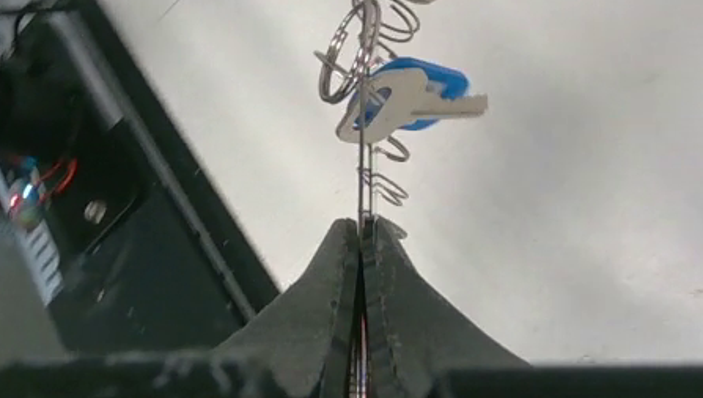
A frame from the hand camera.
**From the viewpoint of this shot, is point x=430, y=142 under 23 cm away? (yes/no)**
no

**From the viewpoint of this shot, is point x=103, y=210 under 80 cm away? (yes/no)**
yes

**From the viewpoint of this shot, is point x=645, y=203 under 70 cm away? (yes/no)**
yes

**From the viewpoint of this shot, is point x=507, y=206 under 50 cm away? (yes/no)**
yes

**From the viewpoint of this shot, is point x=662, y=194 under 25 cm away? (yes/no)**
no

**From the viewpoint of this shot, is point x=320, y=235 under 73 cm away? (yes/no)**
yes

